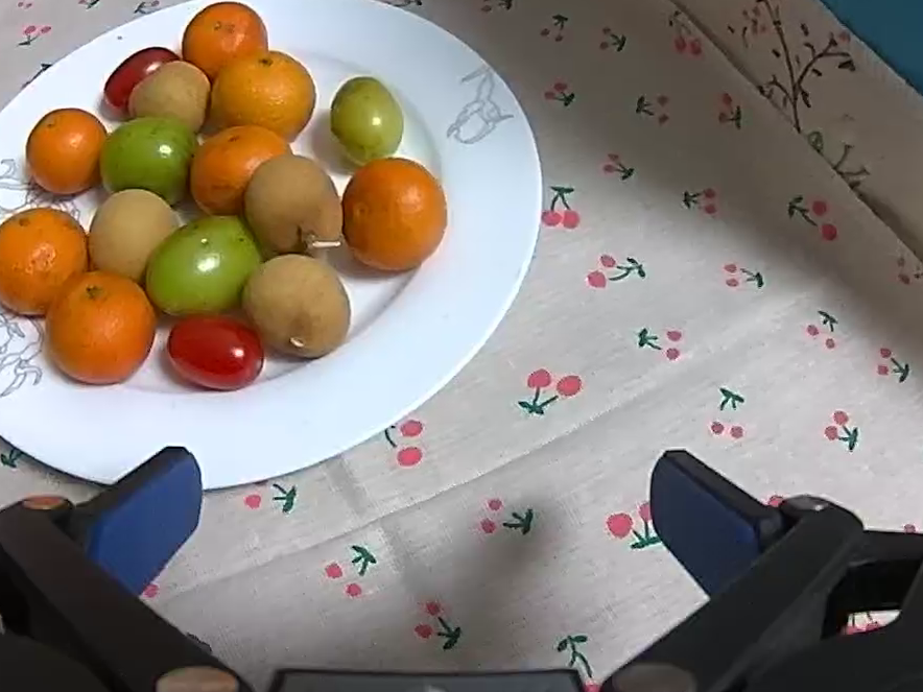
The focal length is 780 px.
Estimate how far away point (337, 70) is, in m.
0.276
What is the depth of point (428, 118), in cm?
25.7
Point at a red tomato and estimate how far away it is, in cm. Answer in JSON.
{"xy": [154, 56], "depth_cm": 26.2}
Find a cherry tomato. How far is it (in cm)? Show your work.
Pixel: (212, 354)
Opposite edges: (211, 388), (216, 316)
Apparent size = sqrt((216 - 211)**2 + (388 - 316)**2) = 72 px
Real size ~ 1.9 cm
Depth = focal length * real size / apparent size = 780 * 1.9 / 72 = 20.6 cm
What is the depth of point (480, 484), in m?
0.191
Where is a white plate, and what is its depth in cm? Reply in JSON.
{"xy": [426, 320], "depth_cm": 20.8}
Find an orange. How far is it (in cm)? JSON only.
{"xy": [38, 249], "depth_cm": 20.5}
